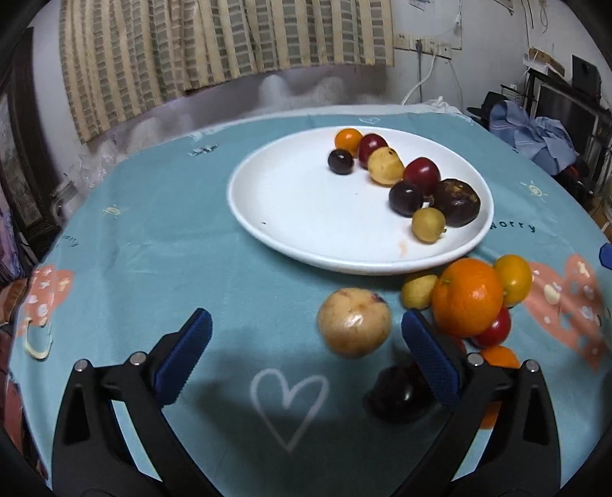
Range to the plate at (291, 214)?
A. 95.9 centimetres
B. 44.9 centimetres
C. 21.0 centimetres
C.

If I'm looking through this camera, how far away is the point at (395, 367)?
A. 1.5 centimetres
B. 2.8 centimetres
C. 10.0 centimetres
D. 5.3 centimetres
C.

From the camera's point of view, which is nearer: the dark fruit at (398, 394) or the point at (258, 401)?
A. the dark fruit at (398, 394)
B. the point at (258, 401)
A.

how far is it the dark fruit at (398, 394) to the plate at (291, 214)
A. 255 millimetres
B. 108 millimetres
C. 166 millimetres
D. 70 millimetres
C.

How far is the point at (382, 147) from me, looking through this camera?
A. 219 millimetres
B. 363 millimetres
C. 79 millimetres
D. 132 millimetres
A.

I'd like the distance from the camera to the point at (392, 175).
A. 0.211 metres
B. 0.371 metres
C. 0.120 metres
A.

